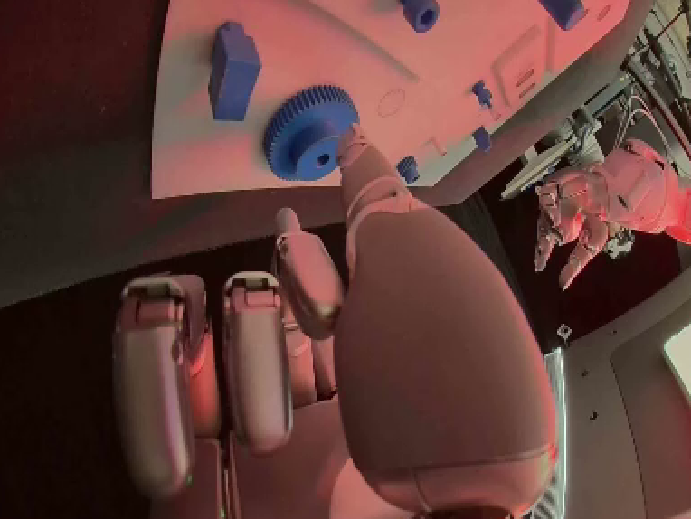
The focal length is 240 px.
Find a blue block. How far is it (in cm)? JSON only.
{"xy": [232, 69], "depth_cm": 6.3}
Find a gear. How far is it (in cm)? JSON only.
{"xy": [308, 127], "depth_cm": 12.4}
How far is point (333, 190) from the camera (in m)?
0.252
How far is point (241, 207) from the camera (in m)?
0.185
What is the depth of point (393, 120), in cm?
18.1
